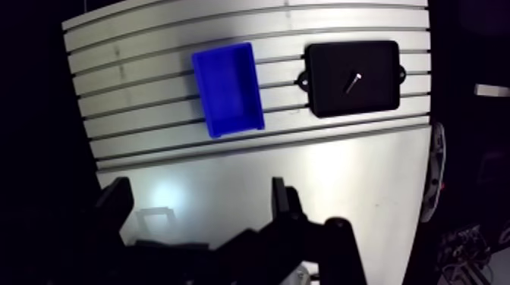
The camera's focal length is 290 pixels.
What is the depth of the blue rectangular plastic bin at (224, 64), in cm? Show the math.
Real size ≈ 16.5 cm
Edge pixels: (220, 47), (236, 131)
Size in the image = √((236 − 220)² + (131 − 47)²) = 86 px
Depth = focal length × real size / size in the image = 290 × 16.5 / 86 = 55.6 cm
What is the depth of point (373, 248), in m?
0.73
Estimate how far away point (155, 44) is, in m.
0.52
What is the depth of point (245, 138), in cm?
60.5
